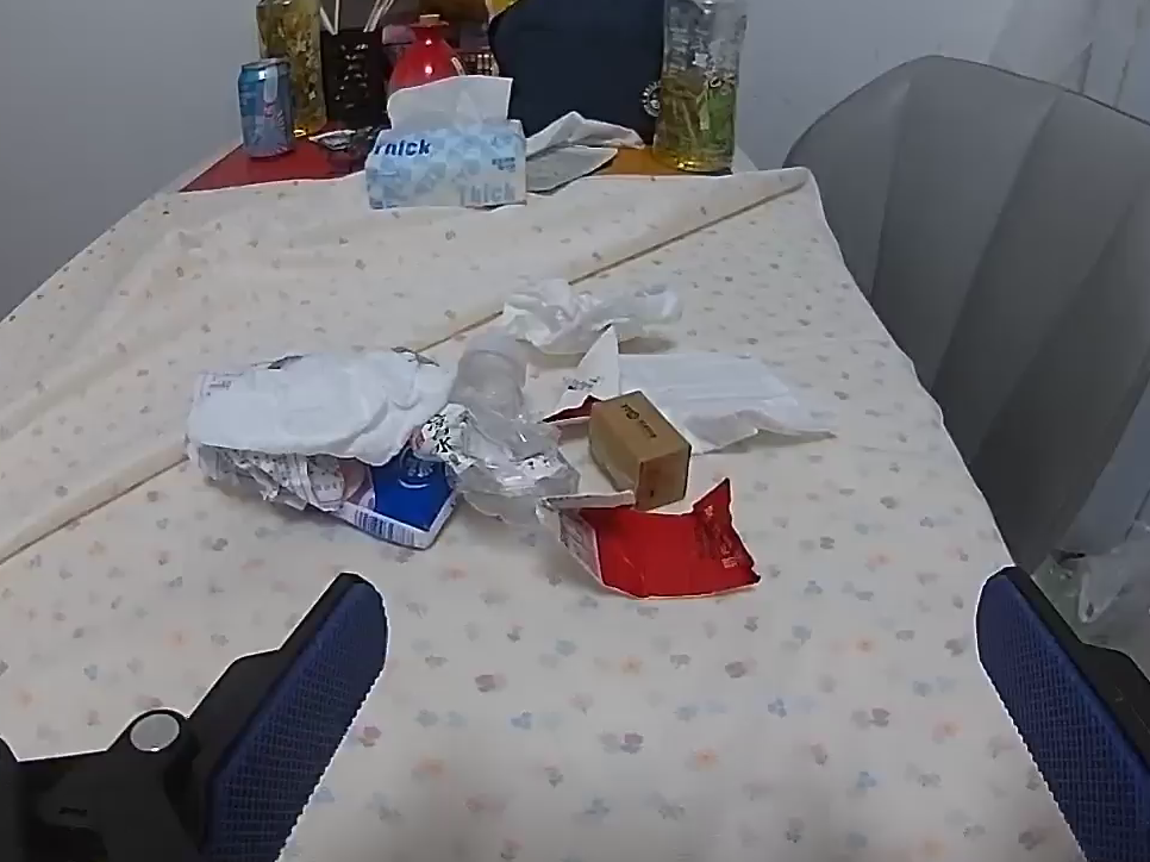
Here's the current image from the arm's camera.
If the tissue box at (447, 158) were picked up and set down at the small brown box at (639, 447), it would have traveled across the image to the right.
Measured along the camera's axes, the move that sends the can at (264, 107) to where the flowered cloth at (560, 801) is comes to 0.432 m to the right, 0.437 m down and 0.501 m back.
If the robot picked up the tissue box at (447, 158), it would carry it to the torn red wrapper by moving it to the right in the frame.
